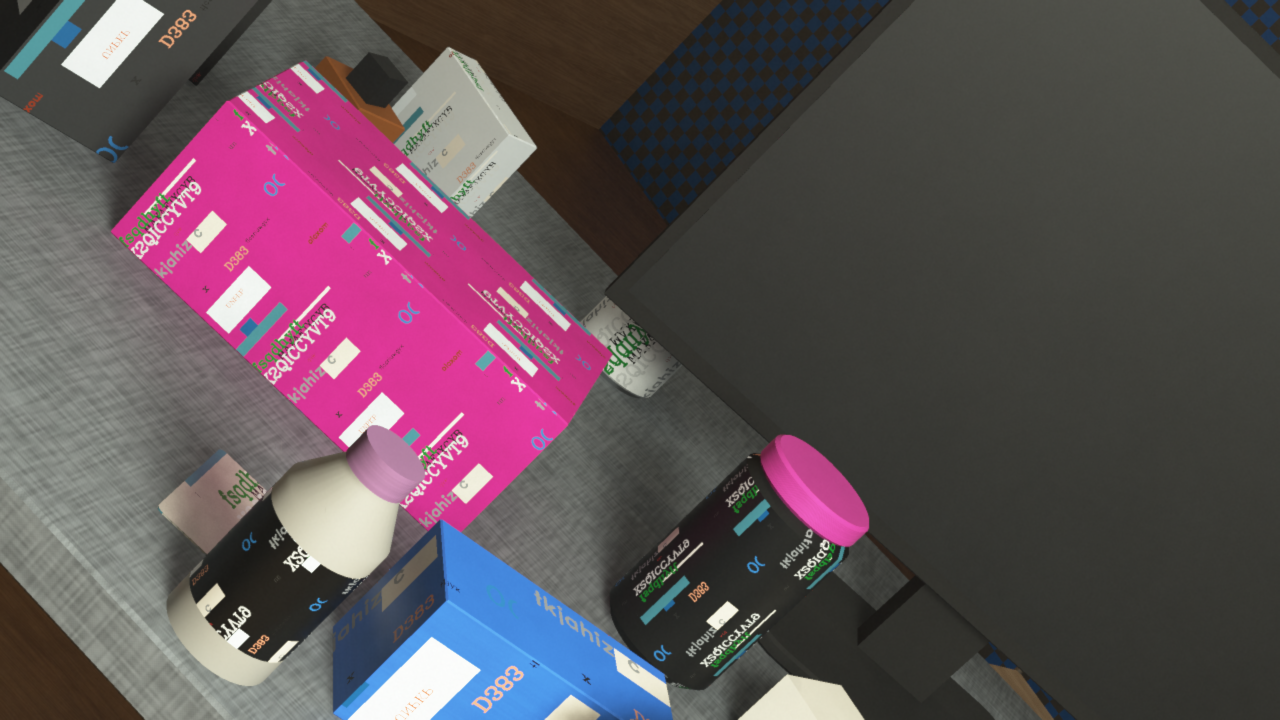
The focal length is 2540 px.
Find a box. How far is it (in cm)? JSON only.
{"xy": [364, 291], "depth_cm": 122.6}
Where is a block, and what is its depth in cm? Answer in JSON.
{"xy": [376, 80], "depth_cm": 154.6}
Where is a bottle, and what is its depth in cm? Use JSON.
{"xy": [294, 557], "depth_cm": 99.3}
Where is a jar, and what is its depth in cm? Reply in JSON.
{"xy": [738, 563], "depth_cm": 130.0}
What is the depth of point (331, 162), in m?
1.253
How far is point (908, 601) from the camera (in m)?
1.547
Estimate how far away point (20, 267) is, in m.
1.145
